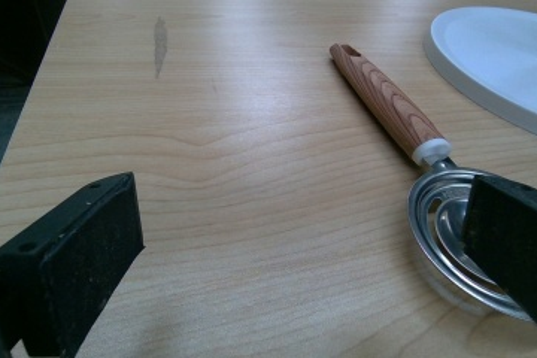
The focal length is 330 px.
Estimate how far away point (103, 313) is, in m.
0.110
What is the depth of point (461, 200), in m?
0.145
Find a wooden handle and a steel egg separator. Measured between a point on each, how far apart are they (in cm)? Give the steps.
Wooden handle: pixel (407, 126), depth ≈ 16.6 cm
Steel egg separator: pixel (442, 190), depth ≈ 14.8 cm
Gap in the image plane ≈ 3.3 cm
Depth gap = 16.6 - 14.8 = 1.8 cm
Distance = √(gap in the image plane² + depth gap²) = √(3.3² + 1.8²) = 3.8 cm
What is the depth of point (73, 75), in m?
0.199
